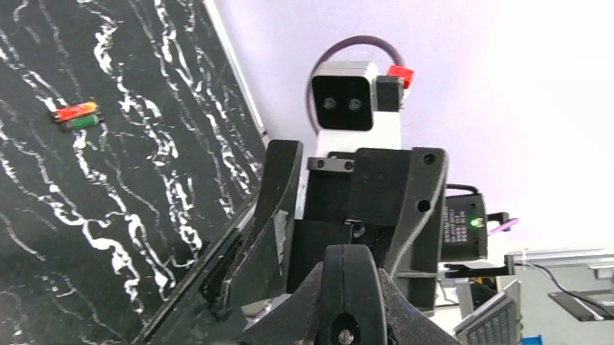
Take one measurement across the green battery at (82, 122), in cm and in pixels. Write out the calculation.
Physical size ≈ 4.1 cm
Edge pixels: (61, 128), (102, 117)
Apparent size = √((102 - 61)² + (128 - 117)²) = 42 px
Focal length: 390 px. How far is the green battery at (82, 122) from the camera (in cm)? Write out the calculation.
Distance from the camera = focal length · physical size / apparent size = 390 · 4.1 / 42 = 38.1 cm
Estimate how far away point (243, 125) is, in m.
0.68
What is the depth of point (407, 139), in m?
0.76
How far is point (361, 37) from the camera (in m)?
0.65
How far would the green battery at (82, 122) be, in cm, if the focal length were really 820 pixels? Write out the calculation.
Distance from the camera = focal length · physical size / apparent size = 820 · 4.1 / 42 = 80.0 cm
